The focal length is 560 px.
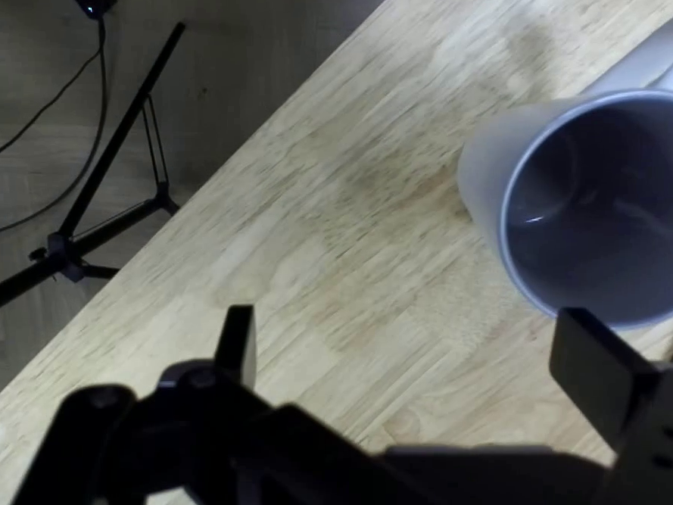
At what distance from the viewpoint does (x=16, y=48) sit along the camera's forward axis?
97.9 centimetres

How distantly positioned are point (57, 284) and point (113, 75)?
0.43 m

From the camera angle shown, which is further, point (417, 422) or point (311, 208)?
point (417, 422)

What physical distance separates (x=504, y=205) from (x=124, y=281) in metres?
0.25

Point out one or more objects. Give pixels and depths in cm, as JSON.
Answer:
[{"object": "wooden table", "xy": [331, 272], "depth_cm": 34.0}]

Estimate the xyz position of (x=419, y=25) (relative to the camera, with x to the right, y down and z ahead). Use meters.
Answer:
(0.044, -0.121, 0.301)

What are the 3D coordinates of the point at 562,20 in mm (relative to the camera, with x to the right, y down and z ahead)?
(117, -121, 298)

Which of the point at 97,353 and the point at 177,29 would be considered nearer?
the point at 97,353

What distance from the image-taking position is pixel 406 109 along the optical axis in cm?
31.3

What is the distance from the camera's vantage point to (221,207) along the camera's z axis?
33.1 cm

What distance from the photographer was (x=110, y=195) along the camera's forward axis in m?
1.04

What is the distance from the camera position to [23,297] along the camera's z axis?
3.637 ft

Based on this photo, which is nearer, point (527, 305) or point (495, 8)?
point (495, 8)

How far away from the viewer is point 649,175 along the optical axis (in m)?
0.25

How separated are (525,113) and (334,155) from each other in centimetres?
11.4

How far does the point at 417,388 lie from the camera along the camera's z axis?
0.36 meters

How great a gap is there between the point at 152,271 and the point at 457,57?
0.718 ft

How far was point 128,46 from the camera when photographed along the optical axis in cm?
96.8
